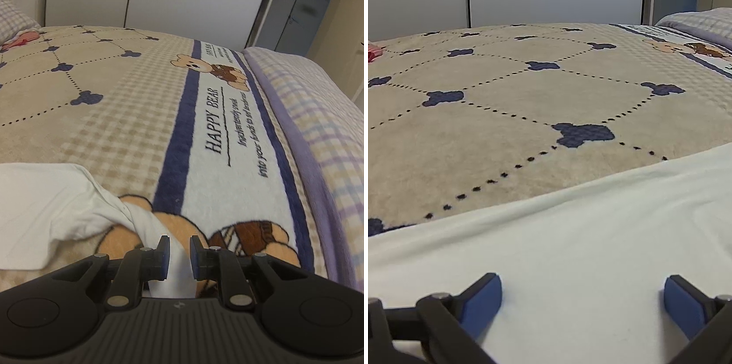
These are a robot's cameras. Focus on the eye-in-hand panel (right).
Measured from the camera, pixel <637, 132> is 31.6 centimetres away.
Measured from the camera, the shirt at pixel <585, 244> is 18.1 centimetres away.
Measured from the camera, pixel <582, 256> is 17.3 centimetres away.
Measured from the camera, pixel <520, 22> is 143.9 centimetres away.
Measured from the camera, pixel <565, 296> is 15.2 centimetres away.
